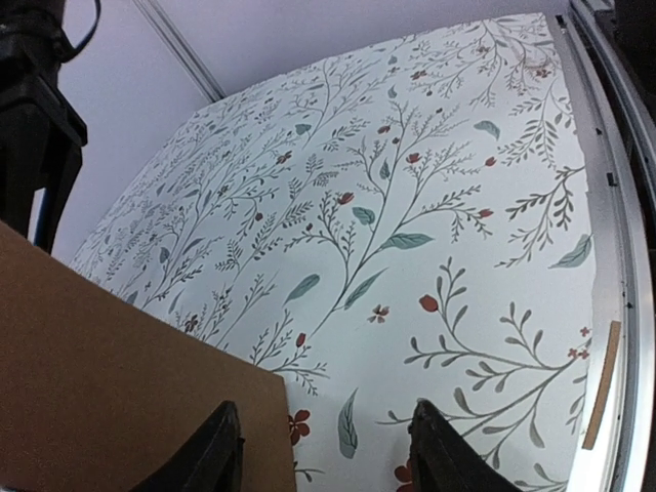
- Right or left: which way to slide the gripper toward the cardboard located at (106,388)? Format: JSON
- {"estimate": "left"}
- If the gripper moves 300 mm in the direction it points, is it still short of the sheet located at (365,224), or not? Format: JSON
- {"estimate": false}
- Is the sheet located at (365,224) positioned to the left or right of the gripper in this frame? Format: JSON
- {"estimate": "right"}
